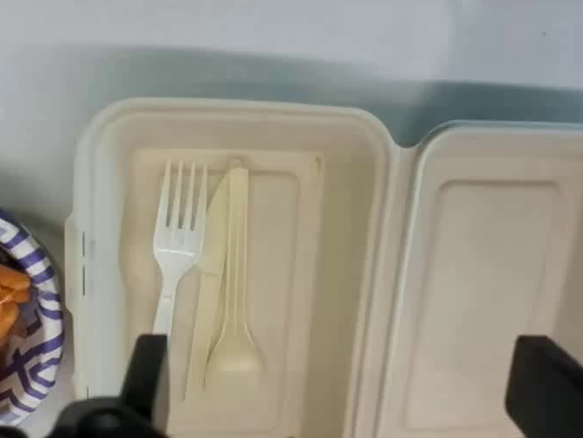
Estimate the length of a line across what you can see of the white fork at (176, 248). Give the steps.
True size ≈ 2.7 cm
Edge pixels: (153, 245), (201, 252)
Apparent size = √((201 - 153)² + (252 - 245)²) = 49 px
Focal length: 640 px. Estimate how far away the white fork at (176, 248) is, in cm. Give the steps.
Depth = focal length · true size / apparent size = 640 · 2.7 / 49 = 35.3 cm
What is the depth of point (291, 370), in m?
0.392
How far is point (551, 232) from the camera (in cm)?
38.1
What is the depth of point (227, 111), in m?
0.312
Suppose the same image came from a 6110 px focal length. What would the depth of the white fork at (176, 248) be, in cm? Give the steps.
Depth = focal length · true size / apparent size = 6110 · 2.7 / 49 = 336.7 cm
